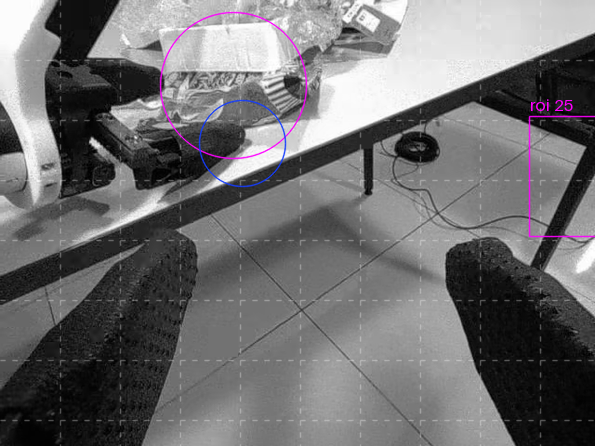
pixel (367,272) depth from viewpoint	101.3cm.
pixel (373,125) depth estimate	24.4cm.
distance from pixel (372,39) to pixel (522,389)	35.4cm.
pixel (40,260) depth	18.1cm.
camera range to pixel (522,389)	7.1cm.
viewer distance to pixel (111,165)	18.8cm.
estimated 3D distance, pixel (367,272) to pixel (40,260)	89.9cm.
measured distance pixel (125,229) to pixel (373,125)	16.2cm.
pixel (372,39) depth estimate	35.8cm.
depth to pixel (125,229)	19.5cm.
